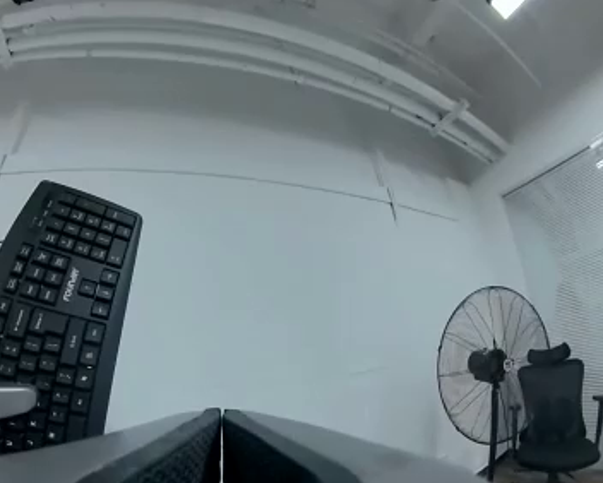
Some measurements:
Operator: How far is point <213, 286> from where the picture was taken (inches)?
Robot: It's 41.0in away.
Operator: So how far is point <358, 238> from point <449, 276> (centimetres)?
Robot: Roughly 87.9cm in a straight line.
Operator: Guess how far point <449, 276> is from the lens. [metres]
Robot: Somewhere near 1.899m.
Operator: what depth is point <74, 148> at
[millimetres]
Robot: Roughly 911mm from the viewpoint.
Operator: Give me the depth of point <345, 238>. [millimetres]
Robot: About 1497mm from the camera.
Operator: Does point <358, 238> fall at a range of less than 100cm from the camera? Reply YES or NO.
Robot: NO.
